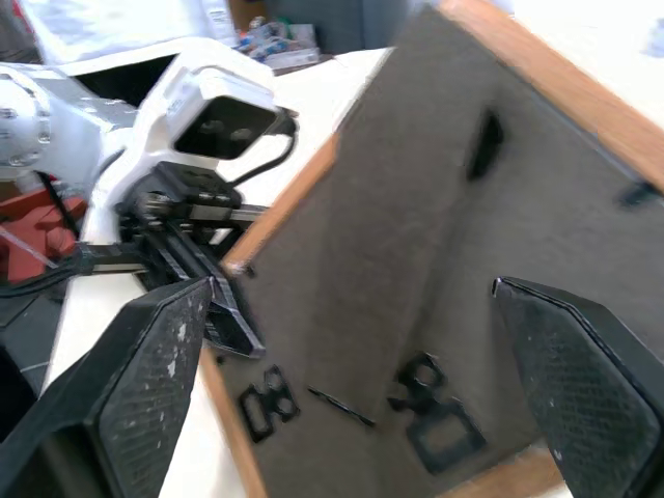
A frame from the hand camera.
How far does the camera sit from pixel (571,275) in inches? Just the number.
3.8

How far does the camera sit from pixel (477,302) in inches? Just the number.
4.3

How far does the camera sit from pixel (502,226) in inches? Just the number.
4.1

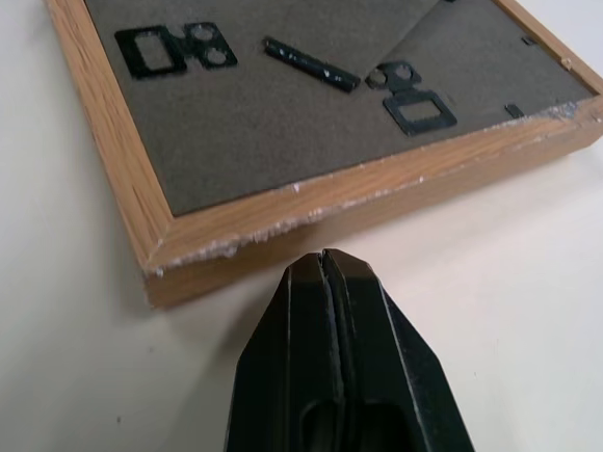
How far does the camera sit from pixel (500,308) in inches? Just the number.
4.6

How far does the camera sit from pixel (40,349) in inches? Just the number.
3.4

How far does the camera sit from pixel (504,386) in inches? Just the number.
4.1

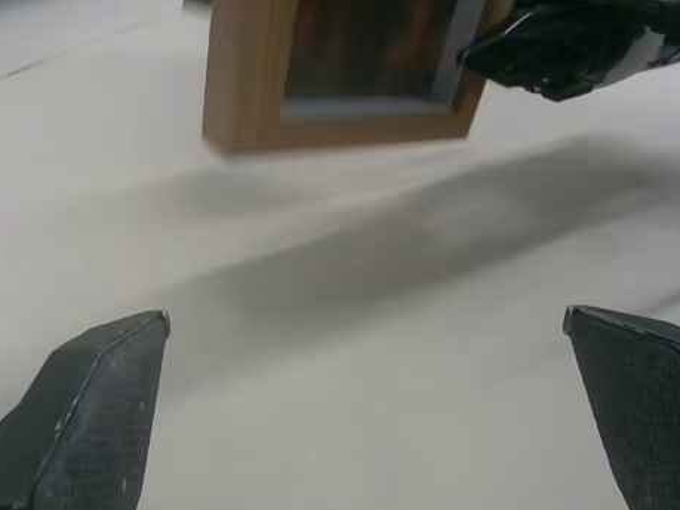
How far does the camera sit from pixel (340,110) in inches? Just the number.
9.1

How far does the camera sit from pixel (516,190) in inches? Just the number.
12.6

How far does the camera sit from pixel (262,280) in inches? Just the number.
9.2

